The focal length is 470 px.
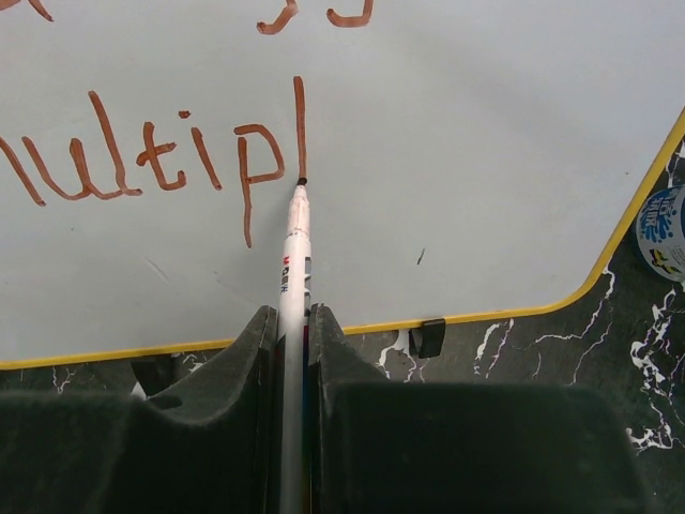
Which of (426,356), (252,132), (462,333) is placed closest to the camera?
(252,132)

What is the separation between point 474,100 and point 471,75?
1.0 centimetres

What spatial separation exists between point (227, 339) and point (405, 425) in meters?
0.233

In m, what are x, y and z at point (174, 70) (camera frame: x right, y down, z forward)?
(-0.055, -0.061, 0.150)

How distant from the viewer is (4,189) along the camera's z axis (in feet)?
0.557

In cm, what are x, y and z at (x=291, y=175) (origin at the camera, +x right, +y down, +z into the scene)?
(-2.1, -3.3, 18.5)

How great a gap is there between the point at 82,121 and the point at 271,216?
0.079 meters

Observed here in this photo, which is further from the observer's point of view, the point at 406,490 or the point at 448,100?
the point at 448,100

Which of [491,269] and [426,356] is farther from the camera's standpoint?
[426,356]

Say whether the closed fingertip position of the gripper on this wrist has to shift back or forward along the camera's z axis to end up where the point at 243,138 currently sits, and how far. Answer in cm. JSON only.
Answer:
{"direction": "forward", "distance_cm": 2.2}

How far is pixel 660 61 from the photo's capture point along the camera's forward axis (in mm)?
174

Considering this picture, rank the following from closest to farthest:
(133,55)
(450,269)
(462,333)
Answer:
(133,55) < (450,269) < (462,333)

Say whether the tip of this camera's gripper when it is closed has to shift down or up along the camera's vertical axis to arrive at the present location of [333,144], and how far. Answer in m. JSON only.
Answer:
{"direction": "up", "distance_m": 0.062}

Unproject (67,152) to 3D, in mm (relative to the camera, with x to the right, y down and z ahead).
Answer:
(-100, -38, 163)

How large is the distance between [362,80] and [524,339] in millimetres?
215

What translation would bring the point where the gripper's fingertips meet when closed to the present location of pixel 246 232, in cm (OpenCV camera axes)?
(-2.7, -3.0, 5.4)

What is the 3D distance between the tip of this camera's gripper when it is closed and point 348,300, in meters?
0.098

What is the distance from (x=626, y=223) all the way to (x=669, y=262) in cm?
10.2

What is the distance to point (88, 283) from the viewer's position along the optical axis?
0.209 metres

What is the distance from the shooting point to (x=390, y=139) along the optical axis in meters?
0.181

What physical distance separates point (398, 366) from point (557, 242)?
0.118m

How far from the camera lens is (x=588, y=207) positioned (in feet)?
0.727

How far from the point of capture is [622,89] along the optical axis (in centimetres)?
18.0

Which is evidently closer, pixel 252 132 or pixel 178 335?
pixel 252 132

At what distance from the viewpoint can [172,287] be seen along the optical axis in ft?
0.718

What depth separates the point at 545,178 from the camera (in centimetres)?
20.5

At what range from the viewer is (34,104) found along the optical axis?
15.0 centimetres
